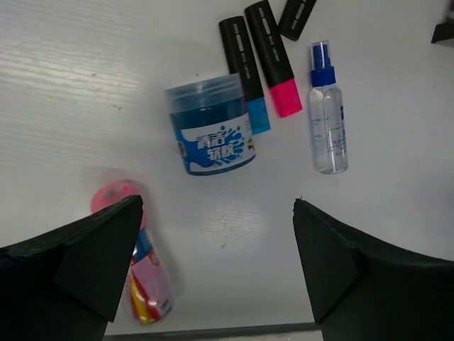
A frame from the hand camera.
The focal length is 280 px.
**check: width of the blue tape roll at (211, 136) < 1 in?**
No.

